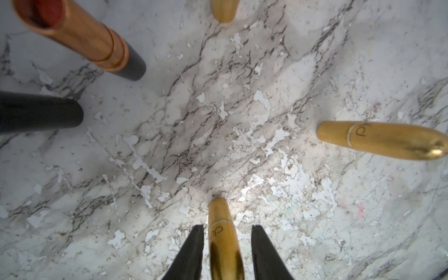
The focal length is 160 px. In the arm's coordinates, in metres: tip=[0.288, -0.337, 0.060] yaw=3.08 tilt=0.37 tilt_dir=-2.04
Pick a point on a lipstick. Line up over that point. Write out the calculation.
Lipstick: pixel (224, 242)
Going straight down, the gripper lands at: (226, 231)
Offset right in the image ≈ -0.002 m
Offset up in the image ≈ -0.003 m
Image right, in the arm's axes = (cos(yaw), sin(yaw)) = (cos(3.08), sin(3.08)) = (-0.998, 0.062)
Image up, in the arm's axes = (-sin(yaw), cos(yaw)) = (-0.062, -0.998)
Move = offset right * image right + offset up * image up = -0.002 * (-0.998, 0.062) + (-0.003) * (-0.062, -0.998) = (0.002, 0.003) m
Target = tip + move = (0.288, -0.337) + (0.002, 0.003) = (0.290, -0.334) m
Distance to move = sqrt(0.002^2 + 0.003^2) = 0.004 m
Already lined up (within 0.02 m)? 0.004 < 0.02, so yes
